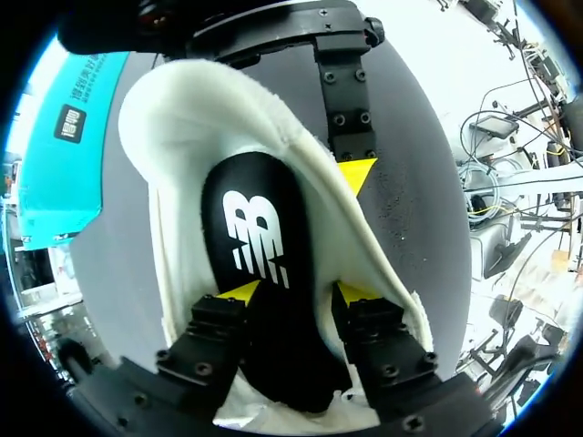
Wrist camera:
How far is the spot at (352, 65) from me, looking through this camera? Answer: 6.5 centimeters
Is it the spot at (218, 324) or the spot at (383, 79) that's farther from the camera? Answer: the spot at (383, 79)
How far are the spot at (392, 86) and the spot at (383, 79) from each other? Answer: 1.0 centimeters
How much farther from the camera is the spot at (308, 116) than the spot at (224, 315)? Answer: 6.7 centimeters
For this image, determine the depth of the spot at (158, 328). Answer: 15.7 centimeters
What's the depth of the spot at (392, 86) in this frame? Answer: 13.0 centimeters
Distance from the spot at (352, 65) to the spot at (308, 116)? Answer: 7.5 centimeters
